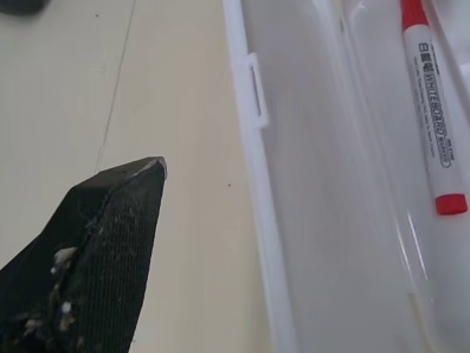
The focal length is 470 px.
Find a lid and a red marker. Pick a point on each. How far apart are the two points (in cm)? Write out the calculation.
Lid: pixel (289, 92), depth ≈ 18.6 cm
Red marker: pixel (446, 184), depth ≈ 22.0 cm
Offset across the image ≈ 8.4 cm
Depth offset = 22.0 - 18.6 = 3.4 cm
Total distance = √(offset across the image² + depth offset²) = √(8.4² + 3.4²) = 9.1 cm
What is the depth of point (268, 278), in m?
0.130
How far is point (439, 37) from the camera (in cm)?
24.9
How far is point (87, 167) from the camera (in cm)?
32.3
